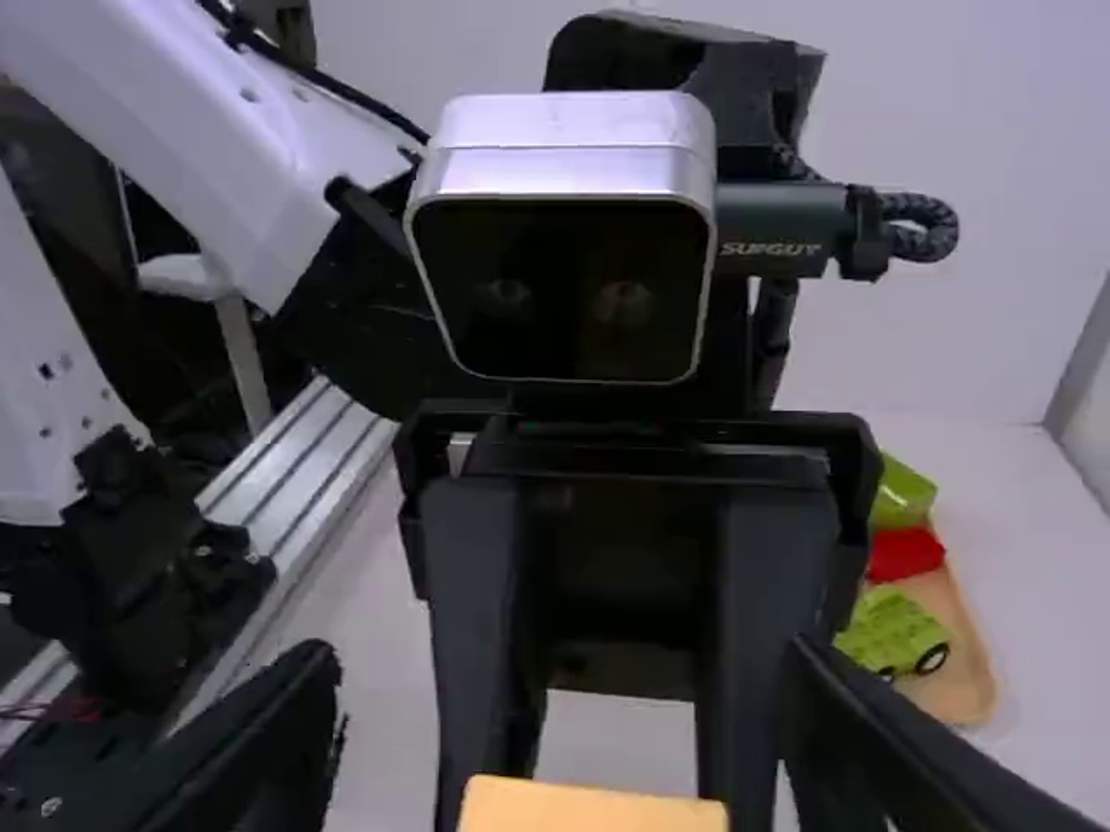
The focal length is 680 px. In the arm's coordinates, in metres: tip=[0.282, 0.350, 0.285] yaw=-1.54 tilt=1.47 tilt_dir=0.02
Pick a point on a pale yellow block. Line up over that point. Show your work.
Pale yellow block: pixel (498, 805)
Spot straight below the gripper: below the image
Gap right in the image ≈ -0.008 m
Gap up in the image ≈ -0.018 m, ignoring height (the point only appears above the landing spot because of the viewpoint)
Image right, in the arm's axes = (cos(yaw), sin(yaw)) = (cos(-1.54), sin(-1.54)) = (0.031, -1.000)
Image up, in the arm's axes = (-sin(yaw), cos(yaw)) = (1.000, 0.031)
Move = gap right × image right + gap up × image up = -0.008 × (0.031, -1.000) + (-0.018) × (1.000, 0.031) = (-0.018, 0.007) m
Target = tip + move = (0.282, 0.350) + (-0.018, 0.007) = (0.264, 0.357) m
Length of the move = √((-0.018)² + 0.007²) = 0.019 m
Lined up before moving (within 0.02 m)? 0.019 < 0.02, so yes
